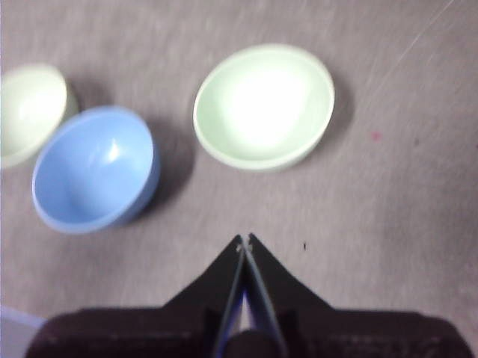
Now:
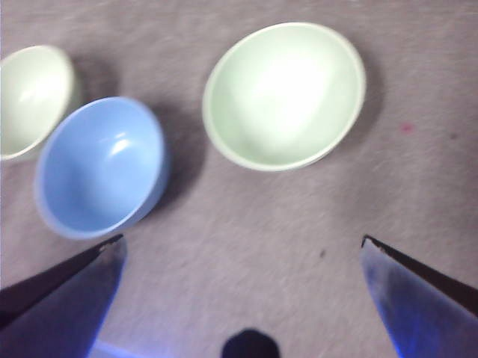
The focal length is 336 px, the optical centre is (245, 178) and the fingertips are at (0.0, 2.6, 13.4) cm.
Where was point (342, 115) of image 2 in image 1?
[317, 123]
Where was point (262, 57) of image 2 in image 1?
[245, 78]
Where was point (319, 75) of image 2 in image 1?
[297, 93]
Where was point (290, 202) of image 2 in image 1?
[274, 201]
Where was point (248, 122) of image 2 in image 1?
[234, 132]
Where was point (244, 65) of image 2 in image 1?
[229, 83]
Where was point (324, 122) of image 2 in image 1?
[302, 130]
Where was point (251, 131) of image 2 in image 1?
[237, 139]
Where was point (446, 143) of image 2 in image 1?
[410, 148]
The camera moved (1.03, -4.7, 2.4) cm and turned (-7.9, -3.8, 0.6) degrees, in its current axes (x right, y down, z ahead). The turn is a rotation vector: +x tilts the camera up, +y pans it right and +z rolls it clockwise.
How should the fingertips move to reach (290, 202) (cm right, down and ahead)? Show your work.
Same point in image 1: (274, 201)
Lens distortion: small
Corrected for the turn = (274, 201) rotated by (7.9, 3.8, -0.6) degrees = (297, 154)
Parallax in y = 154 − 202 = -48 px
Pixels from centre = 154 − 178 = -24 px
Depth = (focal length × move down − pixels from centre × move ahead) ÷ parallax = (336 × (-4.7) − (-24) × 2.4) ÷ (-48) = (-1579.2 − (-57.6)) ÷ (-48) = -1521.6 ÷ (-48) = 31.7 cm
Right of the camera = (x − centre x) × depth ÷ focal length = (290 − 245) × 31.7 ÷ 336 = 4.2 cm
Down from the camera = (y − centre y) × depth ÷ focal length = (202 − 178) × 31.7 ÷ 336 = 2.3 cm
From the fingertips = (right, down, depth) − fingertips = (4.2, 2.3, 31.7) − (0.0, 2.6, 13.4) = (4.2, -0.3, 18.3) cm
Between the fingers? no
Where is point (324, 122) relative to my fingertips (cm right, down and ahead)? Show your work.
Same point in image 1: (302, 130)
Lens distortion: small
Corrected for the turn = (302, 130) rotated by (7.9, 3.8, -0.6) degrees = (327, 80)
Parallax in y = 80 − 122 = -42 px
Pixels from centre = 80 − 178 = -98 px
Depth = (focal length × move down − pixels from centre × move ahead) ÷ parallax = (336 × (-4.7) − (-98) × 2.4) ÷ (-42) = (-1579.2 − (-235.2)) ÷ (-42) = -1344 ÷ (-42) = 32.0 cm
Right of the camera = (x − centre x) × depth ÷ focal length = (324 − 245) × 32.0 ÷ 336 = 7.5 cm
Down from the camera = (y − centre y) × depth ÷ focal length = (122 − 178) × 32.0 ÷ 336 = -5.3 cm
From the fingertips = (right, down, depth) − fingertips = (7.5, -5.3, 32.0) − (0.0, 2.6, 13.4) = (7.5, -7.9, 18.6) cm
Between the fingers? no
